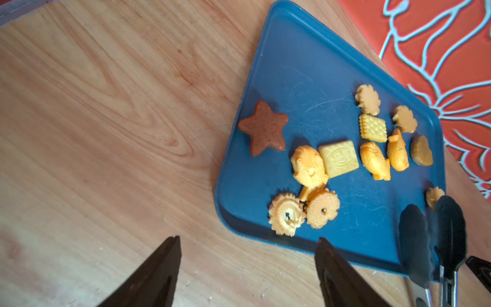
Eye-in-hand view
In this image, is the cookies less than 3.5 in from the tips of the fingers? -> No.
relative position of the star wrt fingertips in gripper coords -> 0.5 in to the right, 1.2 in up, 3.7 in forward.
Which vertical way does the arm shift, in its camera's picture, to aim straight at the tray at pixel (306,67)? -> Up.
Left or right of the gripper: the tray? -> Right.
